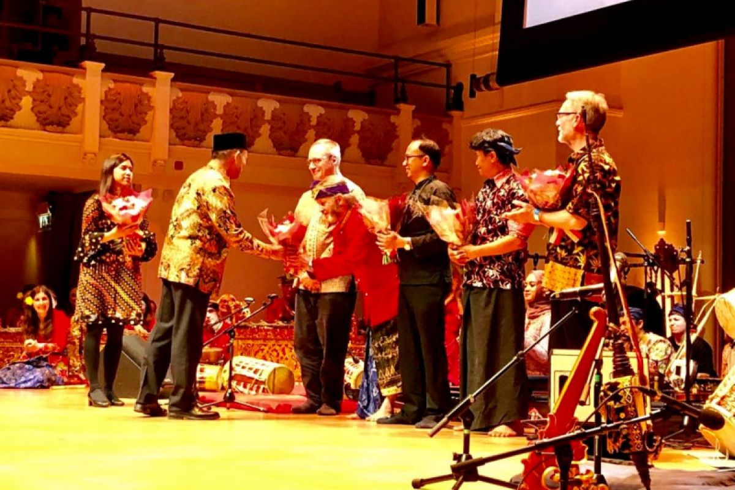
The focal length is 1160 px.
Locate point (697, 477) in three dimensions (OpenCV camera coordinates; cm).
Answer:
(115, 81, 404)

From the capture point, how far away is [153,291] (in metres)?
13.5

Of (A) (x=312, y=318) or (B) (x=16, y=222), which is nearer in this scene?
(A) (x=312, y=318)

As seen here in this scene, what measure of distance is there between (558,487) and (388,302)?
10.5 feet

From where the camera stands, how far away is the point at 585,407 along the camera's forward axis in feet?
13.4

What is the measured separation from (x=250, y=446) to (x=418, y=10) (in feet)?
38.0

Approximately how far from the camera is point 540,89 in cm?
1395

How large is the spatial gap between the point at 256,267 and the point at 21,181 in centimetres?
307

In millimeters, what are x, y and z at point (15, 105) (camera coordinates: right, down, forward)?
(-3662, -1448, 12062)

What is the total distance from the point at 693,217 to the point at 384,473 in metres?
9.50

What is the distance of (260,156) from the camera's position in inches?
533

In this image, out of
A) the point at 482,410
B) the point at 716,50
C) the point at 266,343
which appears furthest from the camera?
the point at 716,50

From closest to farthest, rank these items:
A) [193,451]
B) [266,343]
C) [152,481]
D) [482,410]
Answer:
[152,481] → [193,451] → [482,410] → [266,343]

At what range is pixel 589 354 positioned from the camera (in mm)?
3447

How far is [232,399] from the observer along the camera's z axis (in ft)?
22.9

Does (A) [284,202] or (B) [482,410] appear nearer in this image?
(B) [482,410]

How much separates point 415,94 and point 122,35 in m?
4.01

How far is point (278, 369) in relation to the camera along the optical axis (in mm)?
8023

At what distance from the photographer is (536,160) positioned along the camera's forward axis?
13.9 m

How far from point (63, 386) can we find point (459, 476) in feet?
22.6

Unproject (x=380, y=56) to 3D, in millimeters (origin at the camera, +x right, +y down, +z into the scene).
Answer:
(170, -2428, 14969)

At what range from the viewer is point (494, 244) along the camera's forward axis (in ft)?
18.2

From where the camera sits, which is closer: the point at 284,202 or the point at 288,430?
the point at 288,430
